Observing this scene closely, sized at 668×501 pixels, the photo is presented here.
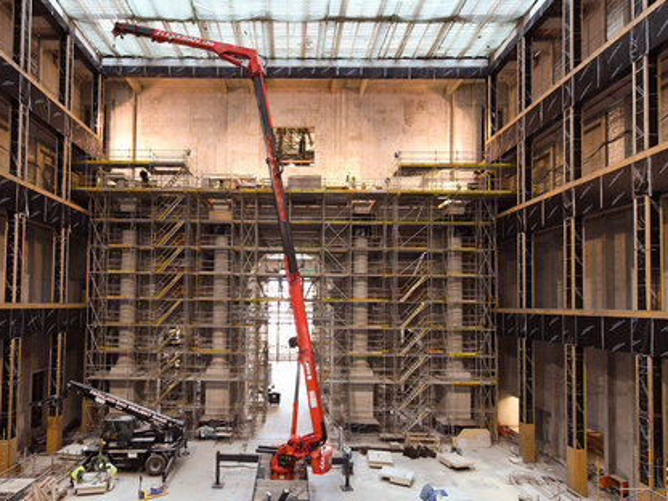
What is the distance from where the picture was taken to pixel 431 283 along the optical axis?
22.9m

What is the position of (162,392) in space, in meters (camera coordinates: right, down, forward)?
(-7.12, 5.90, 21.95)

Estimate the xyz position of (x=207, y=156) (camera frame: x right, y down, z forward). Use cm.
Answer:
(-594, -440, 2496)

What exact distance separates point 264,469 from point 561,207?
40.2 ft

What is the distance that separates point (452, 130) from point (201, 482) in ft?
61.0

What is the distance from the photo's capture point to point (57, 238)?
20050 mm

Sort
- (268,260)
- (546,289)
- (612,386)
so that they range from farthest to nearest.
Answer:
(268,260) > (546,289) > (612,386)

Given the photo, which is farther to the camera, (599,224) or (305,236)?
(305,236)

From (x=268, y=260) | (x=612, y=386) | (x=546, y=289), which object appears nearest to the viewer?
(x=612, y=386)

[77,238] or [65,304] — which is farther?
[77,238]

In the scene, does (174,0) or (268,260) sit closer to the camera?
(174,0)

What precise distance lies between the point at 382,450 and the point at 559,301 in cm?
850

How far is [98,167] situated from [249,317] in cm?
927

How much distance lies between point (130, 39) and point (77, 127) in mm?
4371

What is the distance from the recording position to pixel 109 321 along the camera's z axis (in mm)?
21851

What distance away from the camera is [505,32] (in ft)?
74.3

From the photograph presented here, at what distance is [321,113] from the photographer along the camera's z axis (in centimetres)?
2564

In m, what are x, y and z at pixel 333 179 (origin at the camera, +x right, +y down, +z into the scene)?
(-0.09, -3.31, 25.17)

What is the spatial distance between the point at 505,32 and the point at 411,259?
10019 millimetres

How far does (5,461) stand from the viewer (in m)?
16.2

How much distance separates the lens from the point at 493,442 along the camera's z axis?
2224 centimetres

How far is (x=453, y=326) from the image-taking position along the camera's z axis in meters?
22.4

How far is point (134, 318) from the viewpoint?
21852mm
